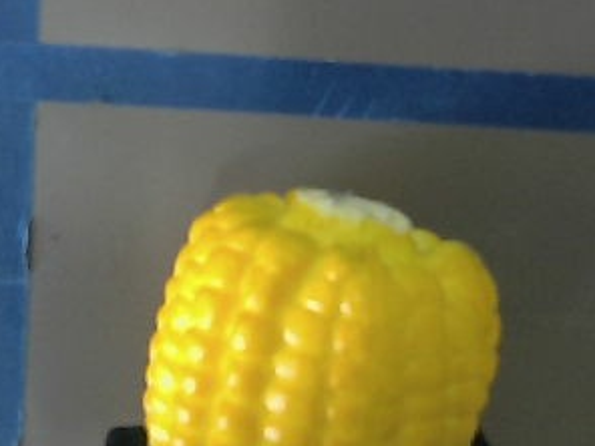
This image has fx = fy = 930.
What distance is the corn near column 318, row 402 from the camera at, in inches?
5.0
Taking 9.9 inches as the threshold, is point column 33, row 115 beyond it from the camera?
no
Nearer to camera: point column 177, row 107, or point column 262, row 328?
point column 262, row 328
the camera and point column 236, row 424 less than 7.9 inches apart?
yes
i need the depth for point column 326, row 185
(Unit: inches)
6.4
